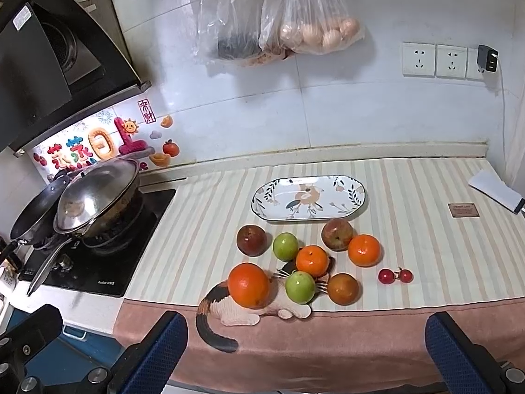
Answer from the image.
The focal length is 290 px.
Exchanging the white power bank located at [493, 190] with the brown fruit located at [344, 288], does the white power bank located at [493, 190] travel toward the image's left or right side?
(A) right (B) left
B
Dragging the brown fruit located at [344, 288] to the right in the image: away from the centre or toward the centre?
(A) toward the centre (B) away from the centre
B
